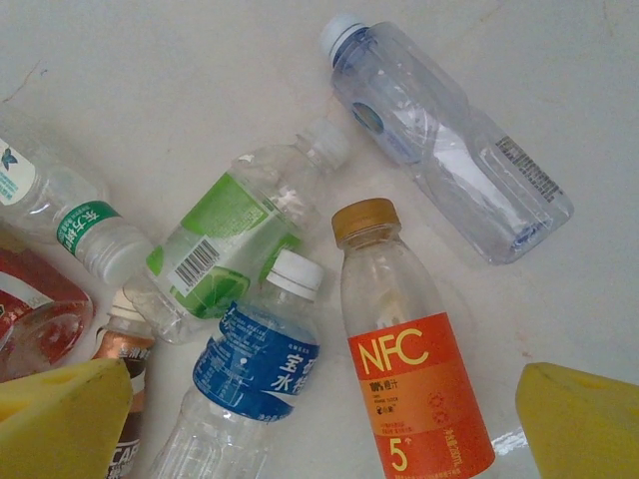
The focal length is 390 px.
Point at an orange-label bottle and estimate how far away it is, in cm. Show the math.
Location: (431, 434)
Edges: (370, 418), (471, 390)
Span in pixels = sqrt((471 - 370)**2 + (418 - 390)**2) = 105 px
True span ~ 5.3 cm
Depth = focal length * true span / span in pixels = 390 * 5.3 / 105 = 19.7 cm
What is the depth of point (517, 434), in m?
0.233
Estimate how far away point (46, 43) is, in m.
0.330
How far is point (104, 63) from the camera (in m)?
0.318
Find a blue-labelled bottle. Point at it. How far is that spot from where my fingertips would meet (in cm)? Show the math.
Where the fingertips would meet: pixel (322, 379), depth ~ 9.4 cm
Blue-labelled bottle: pixel (469, 167), depth ~ 21.0 cm
Ahead = object depth - fingertip depth = 21.0 - 9.4 = 11.6 cm
Right of the fingertips ~ 8.0 cm
Down from the fingertips ~ -7.3 cm
Straight-line distance = sqrt(ahead**2 + right**2 + down**2) = sqrt(11.6**2 + 8.0**2 + (-7.3)**2) = 15.9 cm
